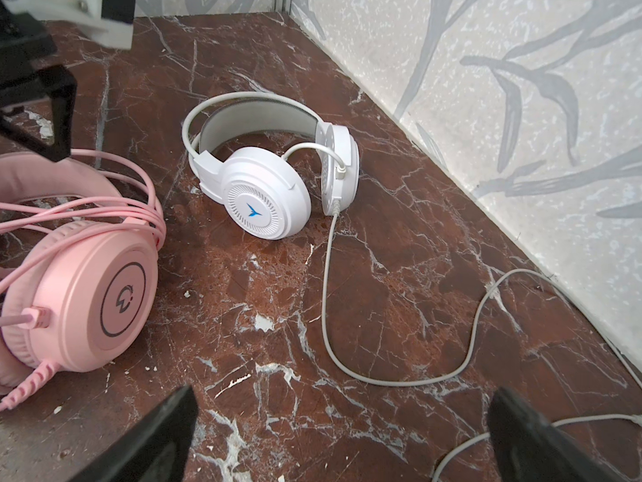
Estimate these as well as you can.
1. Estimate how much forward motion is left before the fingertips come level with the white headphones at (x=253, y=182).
About 20.3 centimetres, forward only.
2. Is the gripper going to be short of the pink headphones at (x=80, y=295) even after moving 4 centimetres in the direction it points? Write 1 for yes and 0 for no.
1
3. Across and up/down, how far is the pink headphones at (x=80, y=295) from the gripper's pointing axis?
It's 15.7 centimetres left and 2.9 centimetres down.
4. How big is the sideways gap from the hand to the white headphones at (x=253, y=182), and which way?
7.5 centimetres left, more or less.
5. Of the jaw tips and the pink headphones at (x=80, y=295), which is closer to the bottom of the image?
The jaw tips are nearer the bottom of the image than the pink headphones at (x=80, y=295).
